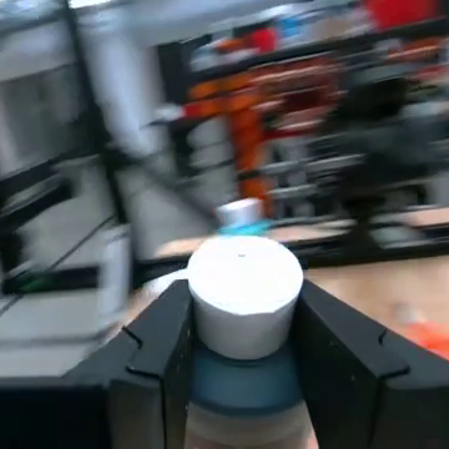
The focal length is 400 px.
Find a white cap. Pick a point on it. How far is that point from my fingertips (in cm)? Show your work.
Where the fingertips would meet: pixel (239, 294), depth ≈ 10.9 cm
White cap: pixel (243, 268), depth ≈ 9.7 cm
Forward = object depth − fingertip depth = 9.7 − 10.9 = -1.2 cm
Right of the fingertips ≈ 0.0 cm
Down from the fingertips ≈ -0.8 cm
Distance = √(forward² + right² + down²) = √((-1.2)² + 0.0² + (-0.8)²) = 1.4 cm
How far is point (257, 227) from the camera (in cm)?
43.8
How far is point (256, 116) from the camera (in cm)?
236.1
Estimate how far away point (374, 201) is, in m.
0.59
